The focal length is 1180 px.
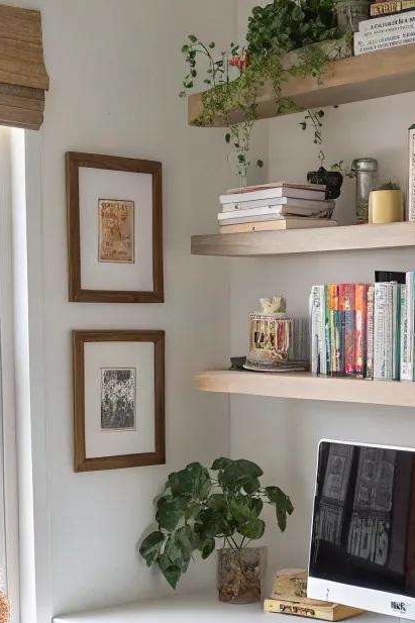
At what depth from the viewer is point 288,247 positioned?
2.86m

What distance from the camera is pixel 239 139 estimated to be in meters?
3.28

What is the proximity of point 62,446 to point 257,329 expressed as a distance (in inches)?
22.6

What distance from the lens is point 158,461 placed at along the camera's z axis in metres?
3.13

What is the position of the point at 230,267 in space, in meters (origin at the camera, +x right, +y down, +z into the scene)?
(0.07, -0.12, 3.32)

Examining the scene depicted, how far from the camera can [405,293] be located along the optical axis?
8.42 ft

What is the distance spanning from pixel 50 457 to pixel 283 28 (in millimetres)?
1164

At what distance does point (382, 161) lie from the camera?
2.91 meters

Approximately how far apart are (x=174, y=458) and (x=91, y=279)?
545mm

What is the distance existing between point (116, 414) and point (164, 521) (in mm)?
306

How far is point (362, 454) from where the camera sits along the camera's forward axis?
2.62 meters

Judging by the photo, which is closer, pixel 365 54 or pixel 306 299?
pixel 365 54

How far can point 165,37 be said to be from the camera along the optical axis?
125 inches

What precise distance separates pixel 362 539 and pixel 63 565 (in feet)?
2.66

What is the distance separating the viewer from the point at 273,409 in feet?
10.4

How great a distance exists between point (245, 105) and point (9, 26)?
22.7 inches

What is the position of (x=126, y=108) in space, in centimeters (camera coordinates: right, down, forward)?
(-20, -51, 310)

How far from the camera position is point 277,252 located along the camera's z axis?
2.91 m

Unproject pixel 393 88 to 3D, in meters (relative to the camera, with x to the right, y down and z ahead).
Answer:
(0.43, -0.50, 2.75)
